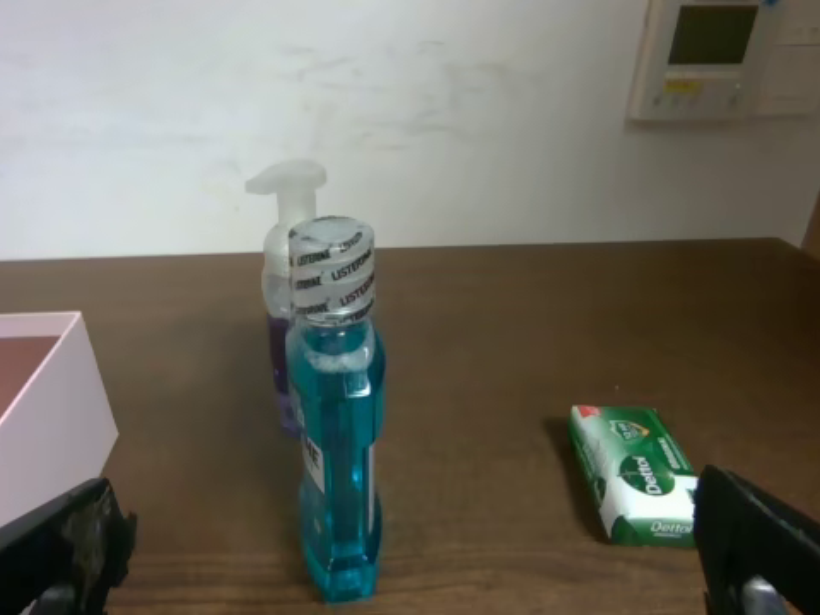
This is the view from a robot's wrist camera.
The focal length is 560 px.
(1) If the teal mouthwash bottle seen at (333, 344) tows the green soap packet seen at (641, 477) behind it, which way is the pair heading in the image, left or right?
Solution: left
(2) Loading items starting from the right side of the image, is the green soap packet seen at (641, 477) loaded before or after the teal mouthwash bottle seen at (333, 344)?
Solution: before
